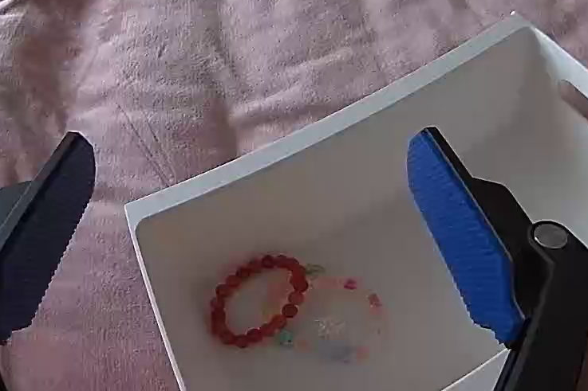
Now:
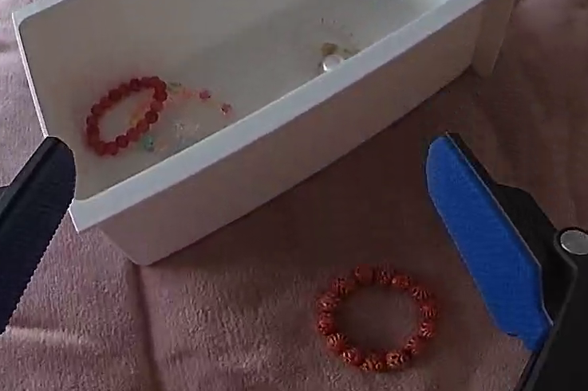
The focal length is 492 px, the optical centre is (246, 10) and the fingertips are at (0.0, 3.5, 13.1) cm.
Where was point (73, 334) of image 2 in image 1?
out of view
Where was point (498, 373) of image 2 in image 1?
out of view
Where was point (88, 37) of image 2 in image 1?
[219, 229]
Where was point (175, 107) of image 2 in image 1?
[317, 300]
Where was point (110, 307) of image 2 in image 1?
out of view
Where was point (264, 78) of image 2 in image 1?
[417, 263]
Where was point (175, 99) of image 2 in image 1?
[316, 289]
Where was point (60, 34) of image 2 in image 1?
[182, 230]
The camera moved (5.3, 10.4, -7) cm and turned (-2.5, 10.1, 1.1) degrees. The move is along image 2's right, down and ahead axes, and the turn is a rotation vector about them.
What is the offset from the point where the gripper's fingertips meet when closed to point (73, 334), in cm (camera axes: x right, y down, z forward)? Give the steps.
Match in image 1: out of view, so can't triangulate
Estimated depth ≈ 23.6 cm
Right of the camera ≈ -10.5 cm
Down from the camera ≈ 19.6 cm
From the fingertips = (right, down, depth) − fingertips = (-10.5, 19.6, 23.6) − (0.0, 3.5, 13.1) = (-10.5, 16.1, 10.5) cm
Between the fingers? no
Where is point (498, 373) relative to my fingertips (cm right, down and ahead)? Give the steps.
Match in image 1: out of view, so can't triangulate
Estimated depth ≈ 19.7 cm
Right of the camera ≈ 14.5 cm
Down from the camera ≈ 21.0 cm
From the fingertips = (right, down, depth) − fingertips = (14.5, 21.0, 19.7) − (0.0, 3.5, 13.1) = (14.5, 17.5, 6.6) cm
Between the fingers? no
